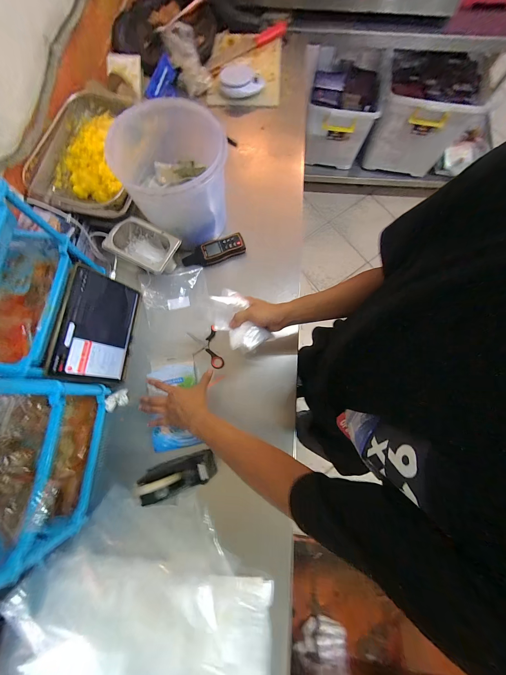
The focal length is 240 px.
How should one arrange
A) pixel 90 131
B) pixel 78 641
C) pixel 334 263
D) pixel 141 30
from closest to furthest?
1. pixel 78 641
2. pixel 90 131
3. pixel 141 30
4. pixel 334 263

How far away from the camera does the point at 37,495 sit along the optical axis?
0.396m

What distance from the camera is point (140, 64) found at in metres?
0.738

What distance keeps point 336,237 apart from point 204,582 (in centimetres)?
177.1

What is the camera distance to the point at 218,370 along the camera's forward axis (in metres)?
0.624

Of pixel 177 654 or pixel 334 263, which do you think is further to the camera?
pixel 334 263

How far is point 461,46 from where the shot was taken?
105.7cm

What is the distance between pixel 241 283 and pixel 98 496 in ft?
4.044

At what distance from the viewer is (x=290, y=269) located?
5.180 ft

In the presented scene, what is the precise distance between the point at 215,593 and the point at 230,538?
0.297 feet

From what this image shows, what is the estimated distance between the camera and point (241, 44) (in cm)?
87.0

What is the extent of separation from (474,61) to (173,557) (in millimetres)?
2602

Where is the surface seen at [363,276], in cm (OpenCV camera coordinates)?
(21.1, -11.6, 45.9)

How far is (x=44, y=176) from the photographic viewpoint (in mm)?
675

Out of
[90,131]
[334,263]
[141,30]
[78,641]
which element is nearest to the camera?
[78,641]

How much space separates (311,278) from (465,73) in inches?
54.20

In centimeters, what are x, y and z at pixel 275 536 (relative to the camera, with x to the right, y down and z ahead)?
(5.5, 47.6, 57.7)

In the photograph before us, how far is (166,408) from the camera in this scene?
1.634 ft

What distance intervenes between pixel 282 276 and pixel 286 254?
142 mm

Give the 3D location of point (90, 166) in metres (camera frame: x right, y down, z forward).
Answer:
(-0.444, -0.468, 0.658)

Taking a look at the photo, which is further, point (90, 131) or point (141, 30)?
point (141, 30)

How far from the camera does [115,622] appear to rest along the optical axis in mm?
456

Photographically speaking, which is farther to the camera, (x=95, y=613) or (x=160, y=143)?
(x=160, y=143)
